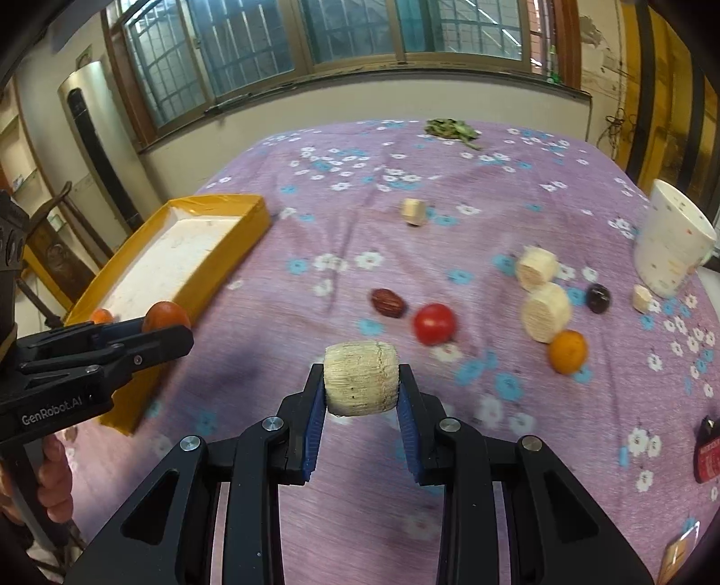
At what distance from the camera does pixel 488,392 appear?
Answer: 161 mm
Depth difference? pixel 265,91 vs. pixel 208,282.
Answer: 803 mm
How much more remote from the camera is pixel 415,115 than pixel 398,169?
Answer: 659 mm
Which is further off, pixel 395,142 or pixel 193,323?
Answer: pixel 395,142
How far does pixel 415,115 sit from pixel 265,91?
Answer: 768 mm
